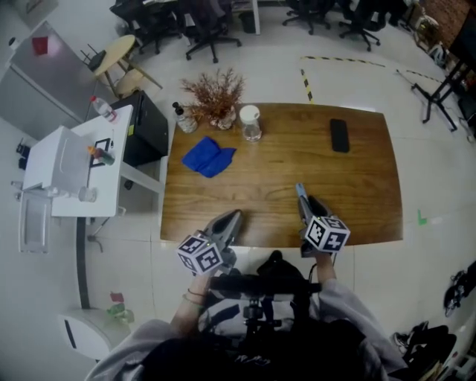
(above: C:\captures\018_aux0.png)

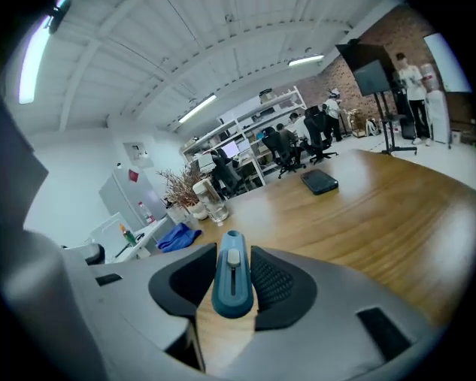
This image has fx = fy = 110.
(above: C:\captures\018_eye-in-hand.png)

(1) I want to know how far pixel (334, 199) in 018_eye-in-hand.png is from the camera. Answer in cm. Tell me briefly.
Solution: 21.4 cm.
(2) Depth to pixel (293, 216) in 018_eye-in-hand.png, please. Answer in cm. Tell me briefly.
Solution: It's 24.4 cm away.
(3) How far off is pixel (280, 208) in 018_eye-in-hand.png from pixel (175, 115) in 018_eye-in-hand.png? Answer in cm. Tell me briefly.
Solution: About 372.0 cm, straight-line.
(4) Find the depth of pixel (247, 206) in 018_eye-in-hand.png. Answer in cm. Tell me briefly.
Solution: Around 41.1 cm.
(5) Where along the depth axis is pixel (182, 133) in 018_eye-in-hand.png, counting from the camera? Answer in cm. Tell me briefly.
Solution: Roughly 338.9 cm from the viewpoint.
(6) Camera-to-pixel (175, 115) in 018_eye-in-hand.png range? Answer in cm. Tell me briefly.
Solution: The depth is 263.7 cm.
